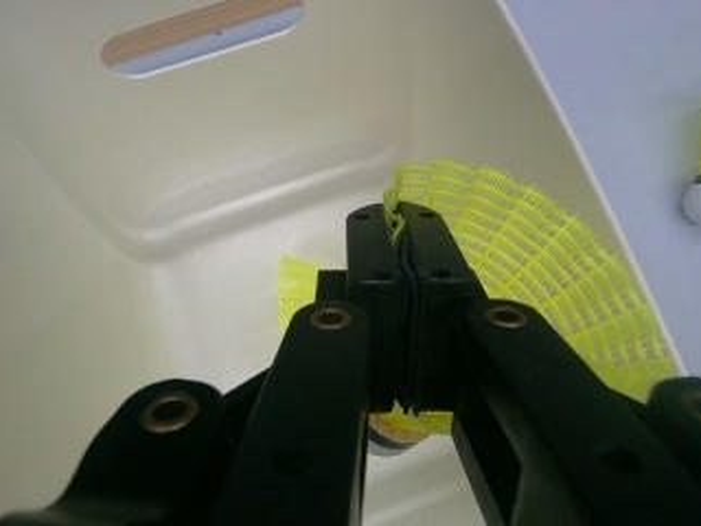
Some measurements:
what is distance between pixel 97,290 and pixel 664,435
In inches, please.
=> 11 in.
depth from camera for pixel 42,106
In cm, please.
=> 20 cm.
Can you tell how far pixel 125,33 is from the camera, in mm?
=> 186 mm.
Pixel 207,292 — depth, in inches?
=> 11 in.
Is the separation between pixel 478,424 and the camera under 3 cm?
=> Nope.
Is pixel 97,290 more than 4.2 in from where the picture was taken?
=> Yep.
